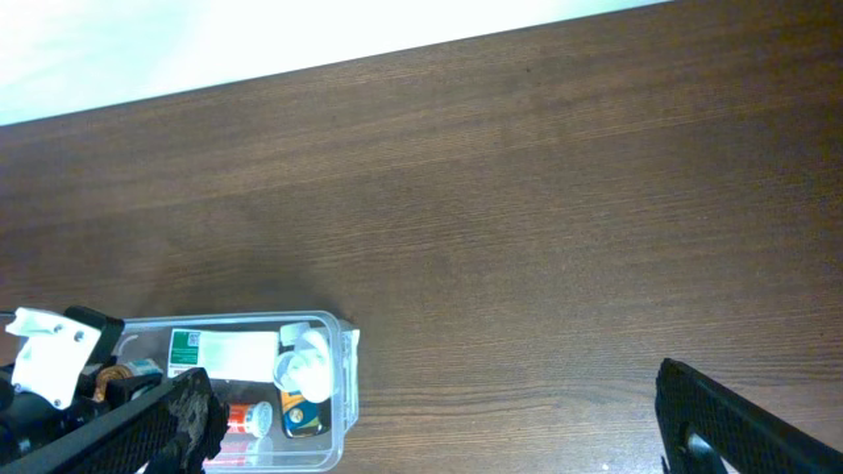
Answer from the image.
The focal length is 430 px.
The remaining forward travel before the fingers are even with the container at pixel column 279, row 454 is 24.3cm.
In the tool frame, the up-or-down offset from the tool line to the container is 33.1cm down.
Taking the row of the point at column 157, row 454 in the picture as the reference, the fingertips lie above it.
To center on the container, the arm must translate left.
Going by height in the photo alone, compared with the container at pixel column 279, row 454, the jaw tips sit higher.
